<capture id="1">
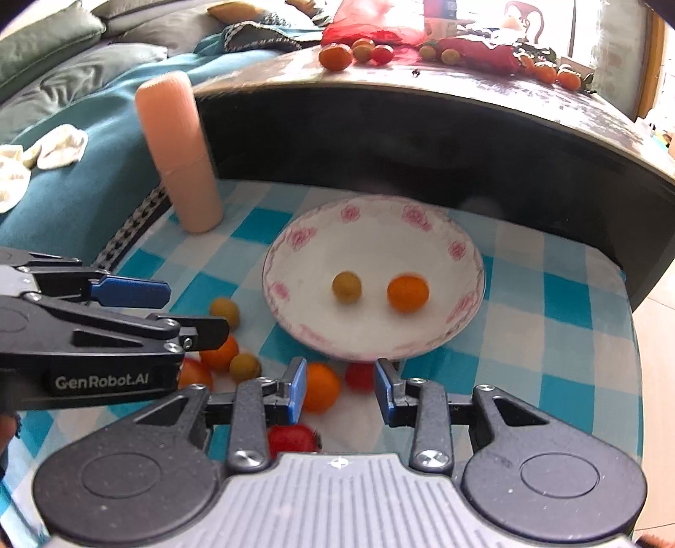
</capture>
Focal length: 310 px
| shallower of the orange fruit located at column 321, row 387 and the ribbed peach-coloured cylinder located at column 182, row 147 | the orange fruit |
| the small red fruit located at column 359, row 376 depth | 21.2 cm |
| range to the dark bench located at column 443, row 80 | 25.5 cm |
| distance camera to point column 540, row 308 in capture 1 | 24.7 cm |
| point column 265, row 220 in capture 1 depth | 35.5 cm |
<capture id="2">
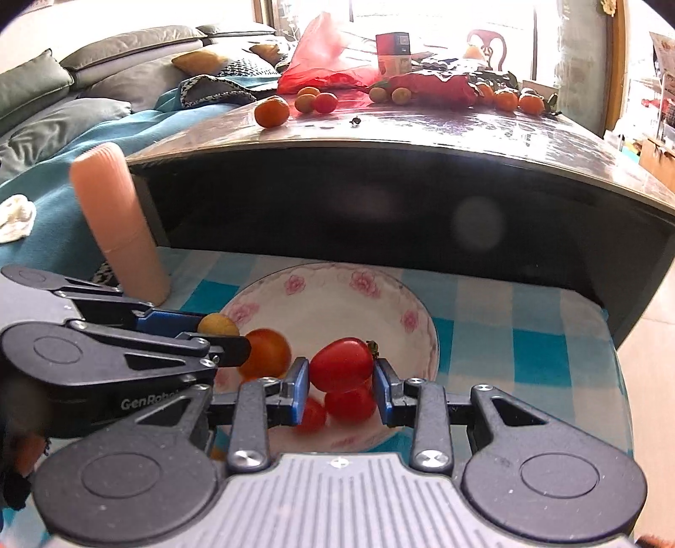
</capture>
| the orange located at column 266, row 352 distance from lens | 21.8 cm |
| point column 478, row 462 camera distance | 5.3 cm |
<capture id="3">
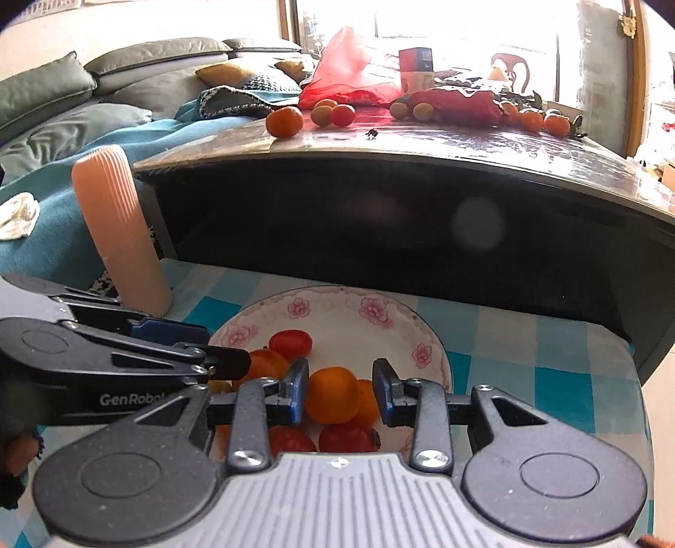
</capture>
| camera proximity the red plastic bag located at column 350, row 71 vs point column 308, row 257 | point column 308, row 257 |
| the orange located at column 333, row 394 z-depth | 16.8 cm |
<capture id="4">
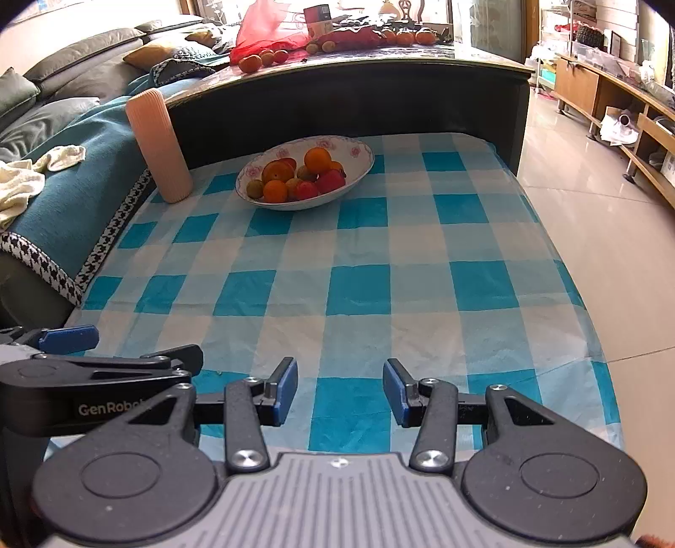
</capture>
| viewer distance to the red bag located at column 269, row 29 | 62.7 cm |
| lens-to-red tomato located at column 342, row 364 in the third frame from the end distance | 13.6 cm |
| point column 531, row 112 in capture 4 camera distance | 135.9 cm |
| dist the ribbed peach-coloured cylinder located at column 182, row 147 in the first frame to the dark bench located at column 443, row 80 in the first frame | 27.3 cm |
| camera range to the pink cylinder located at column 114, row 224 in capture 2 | 24.1 cm |
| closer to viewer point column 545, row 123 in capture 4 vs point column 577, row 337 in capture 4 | point column 577, row 337 in capture 4 |
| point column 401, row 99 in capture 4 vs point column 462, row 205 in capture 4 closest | point column 462, row 205 in capture 4 |
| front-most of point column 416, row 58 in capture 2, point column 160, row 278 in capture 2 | point column 160, row 278 in capture 2 |
